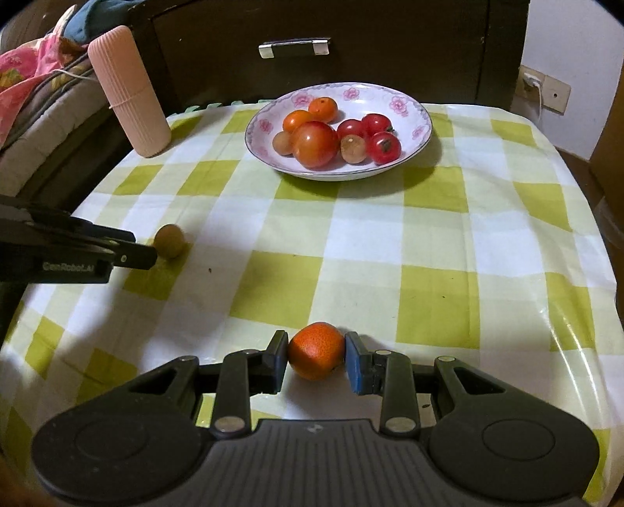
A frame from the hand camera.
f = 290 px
Operator: How far does the orange located at (317, 351) lie from the point of view of this shot in centimetres? Format: JSON
Robot: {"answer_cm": 13.2}
Operator: How far does point (329, 34) lie from the point of view of this shot in centimetres? Format: JSON
Robot: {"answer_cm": 26.7}
Operator: How far does point (230, 156) lie from the point of view of this shot in centimetres? Format: JSON
Robot: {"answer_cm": 30.2}
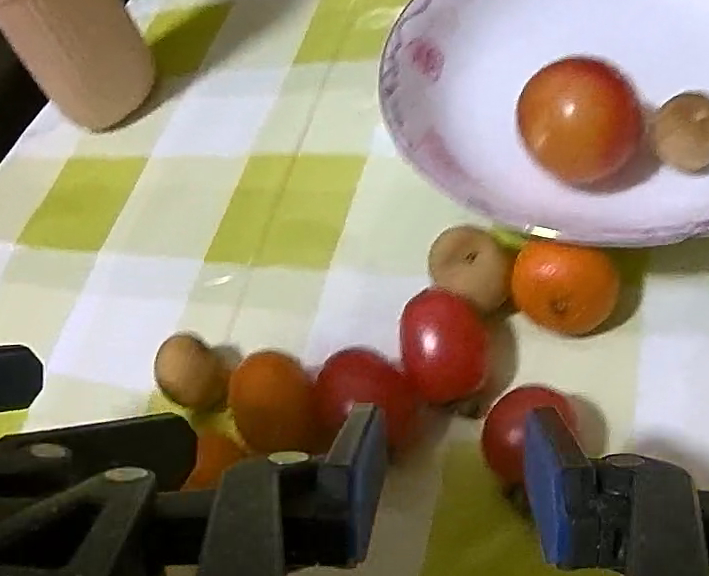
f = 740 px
Operator: How far does the small brown fruit located at (687, 129) lie from the point of view of this shot in centimetres? Format: JSON
Robot: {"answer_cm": 22.7}
Operator: How far does point (468, 95) lie from the point of view of this shot in centimetres? Format: JSON
Robot: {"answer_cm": 29.1}
Operator: How far does the large tomato located at (579, 121) lie from the point of view of this shot in centimetres? Format: JSON
Robot: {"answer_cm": 22.7}
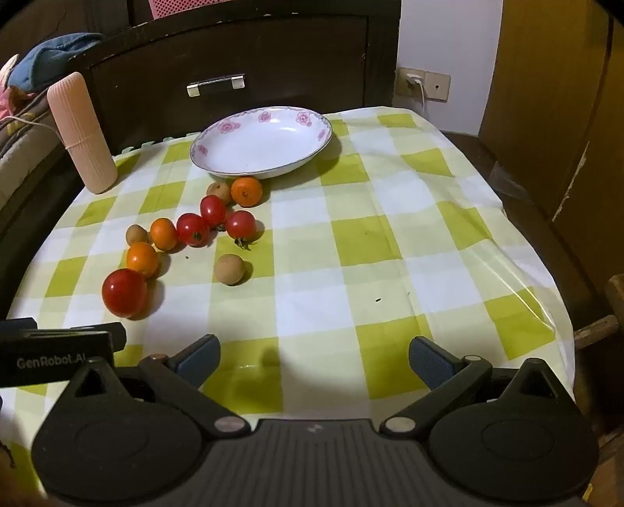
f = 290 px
Operator: How far does the empty plate located at (260, 141) lie from the point of view of this shot in centimetres? Format: JSON
Robot: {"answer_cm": 38.0}
Operator: How far does the checked desk located at (351, 273) lie from the point of view of this shot in centimetres? Format: JSON
Robot: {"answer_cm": 24.7}
Operator: How far does point (554, 305) lie from the point of view of this shot in centimetres? Format: JSON
Robot: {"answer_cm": 19.9}
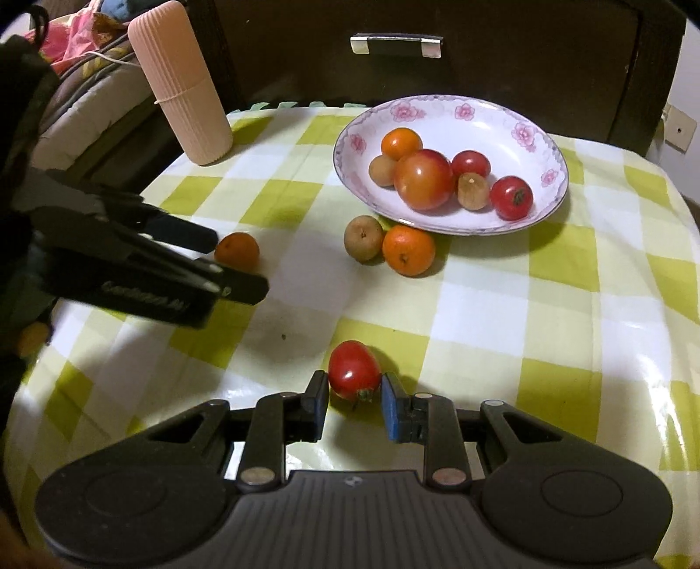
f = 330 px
Operator: How far does the ribbed pink cylinder located at (184, 88) lie from the point of view of this shot in centimetres? Format: JSON
Robot: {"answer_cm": 22.7}
Operator: How far does the large tomato located at (423, 185) lie from the point of view of this shot in centimetres? Format: JSON
Robot: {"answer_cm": 20.2}
Operator: How far does the small red tomato located at (353, 370) lie from the point of view of this shot in centimetres? Format: JSON
Robot: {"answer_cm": 14.0}
